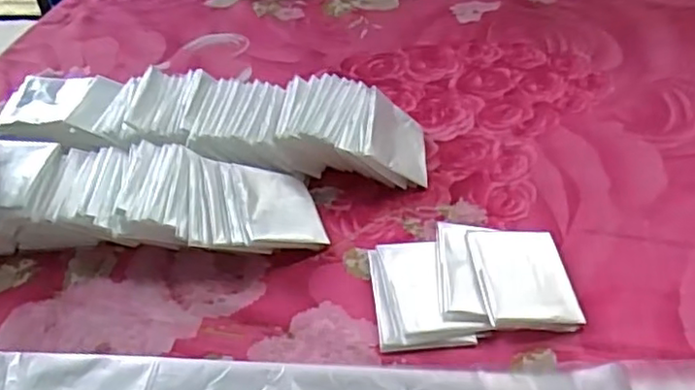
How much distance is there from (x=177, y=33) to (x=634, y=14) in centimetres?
52.3

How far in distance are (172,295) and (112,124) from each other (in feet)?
0.576

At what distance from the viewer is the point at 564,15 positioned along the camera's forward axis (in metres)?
0.732

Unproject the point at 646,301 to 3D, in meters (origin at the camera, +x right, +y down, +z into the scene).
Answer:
(0.201, 0.071, 0.434)

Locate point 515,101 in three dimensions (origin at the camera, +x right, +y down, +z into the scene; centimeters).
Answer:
(16.2, -9.0, 62.0)

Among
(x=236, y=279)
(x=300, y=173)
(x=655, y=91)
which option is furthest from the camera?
(x=655, y=91)

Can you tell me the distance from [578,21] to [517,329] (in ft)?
1.414

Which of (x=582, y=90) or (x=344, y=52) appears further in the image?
(x=344, y=52)

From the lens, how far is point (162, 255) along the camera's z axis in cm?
49.4

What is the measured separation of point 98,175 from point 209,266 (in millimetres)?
122

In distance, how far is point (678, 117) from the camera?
583mm

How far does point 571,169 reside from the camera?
540mm

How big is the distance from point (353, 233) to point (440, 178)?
9.4 cm

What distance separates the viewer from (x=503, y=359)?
0.411m

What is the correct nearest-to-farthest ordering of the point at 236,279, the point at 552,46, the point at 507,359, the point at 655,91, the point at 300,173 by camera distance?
1. the point at 507,359
2. the point at 236,279
3. the point at 300,173
4. the point at 655,91
5. the point at 552,46

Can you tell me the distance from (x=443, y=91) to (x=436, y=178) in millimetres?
133

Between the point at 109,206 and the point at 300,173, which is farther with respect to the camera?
the point at 300,173

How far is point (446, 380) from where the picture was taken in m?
0.398

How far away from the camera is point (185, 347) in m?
0.432

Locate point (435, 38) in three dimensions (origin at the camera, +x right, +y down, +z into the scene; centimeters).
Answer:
(9.7, -17.3, 71.4)

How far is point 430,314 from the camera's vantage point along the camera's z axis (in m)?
0.430

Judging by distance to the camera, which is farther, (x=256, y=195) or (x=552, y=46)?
(x=552, y=46)

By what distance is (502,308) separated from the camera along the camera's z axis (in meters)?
0.429
